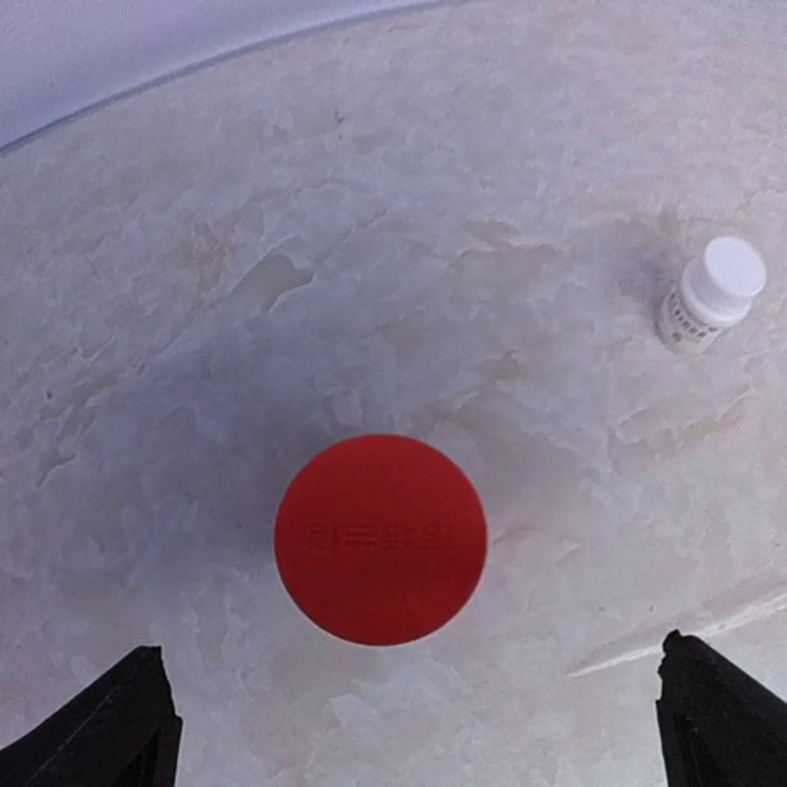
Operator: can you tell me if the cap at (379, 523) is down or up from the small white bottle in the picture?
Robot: down
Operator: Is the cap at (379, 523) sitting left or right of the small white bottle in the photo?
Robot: left
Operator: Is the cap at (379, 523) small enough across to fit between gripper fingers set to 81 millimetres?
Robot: yes
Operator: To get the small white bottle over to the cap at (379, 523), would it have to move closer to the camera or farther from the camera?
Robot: closer
